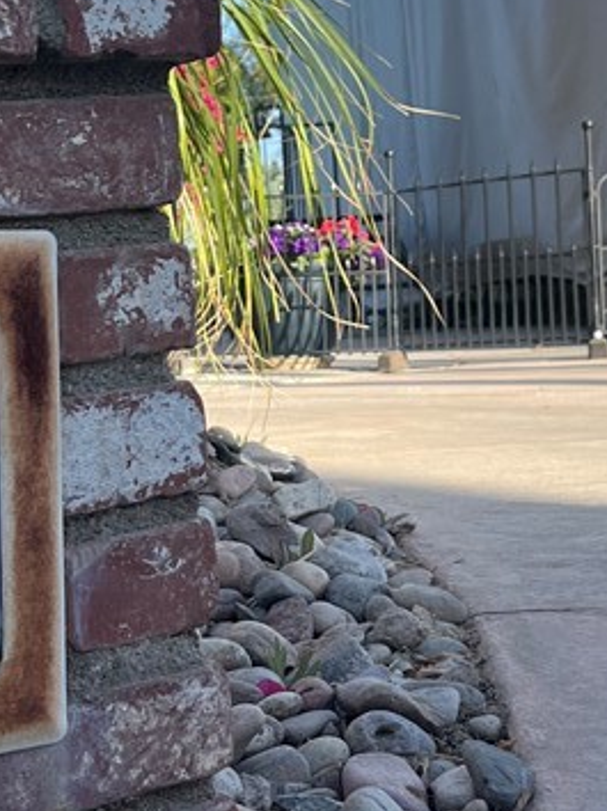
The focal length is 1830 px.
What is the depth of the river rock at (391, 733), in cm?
220.1
